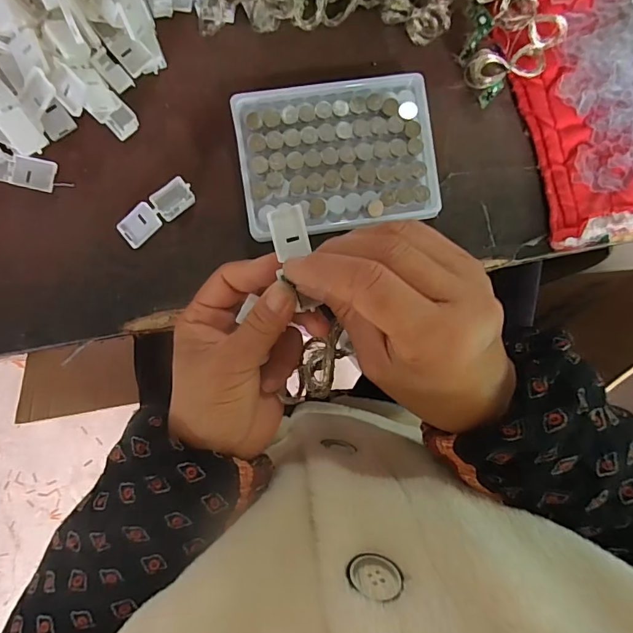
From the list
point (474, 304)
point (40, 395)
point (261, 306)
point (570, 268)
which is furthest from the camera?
point (570, 268)

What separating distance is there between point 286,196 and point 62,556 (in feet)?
0.85

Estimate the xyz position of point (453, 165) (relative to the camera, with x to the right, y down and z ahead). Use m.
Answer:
(0.098, -0.109, 0.325)

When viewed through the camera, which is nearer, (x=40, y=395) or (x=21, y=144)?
(x=21, y=144)

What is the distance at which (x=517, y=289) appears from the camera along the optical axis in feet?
1.59

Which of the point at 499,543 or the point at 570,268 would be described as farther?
the point at 570,268

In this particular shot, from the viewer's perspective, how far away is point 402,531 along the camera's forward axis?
216 millimetres

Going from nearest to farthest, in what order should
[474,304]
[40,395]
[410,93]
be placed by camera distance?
1. [474,304]
2. [410,93]
3. [40,395]

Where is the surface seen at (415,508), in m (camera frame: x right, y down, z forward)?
(0.049, 0.095, 0.227)

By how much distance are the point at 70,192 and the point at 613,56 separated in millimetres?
389

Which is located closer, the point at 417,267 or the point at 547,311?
the point at 417,267

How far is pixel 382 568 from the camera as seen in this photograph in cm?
20.5

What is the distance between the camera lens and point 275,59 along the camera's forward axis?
1.021 feet

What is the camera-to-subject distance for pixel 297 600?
0.20m

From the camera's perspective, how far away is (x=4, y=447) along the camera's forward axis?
949 millimetres

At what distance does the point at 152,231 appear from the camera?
29.3cm

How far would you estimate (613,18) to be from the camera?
0.33 m

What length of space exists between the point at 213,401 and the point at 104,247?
14.3cm

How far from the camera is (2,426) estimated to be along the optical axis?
946 millimetres

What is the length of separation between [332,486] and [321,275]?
4.83 inches

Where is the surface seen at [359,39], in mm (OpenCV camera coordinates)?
(30, -197, 315)

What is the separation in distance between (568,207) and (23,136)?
0.37 meters

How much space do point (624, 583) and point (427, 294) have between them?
0.526 feet
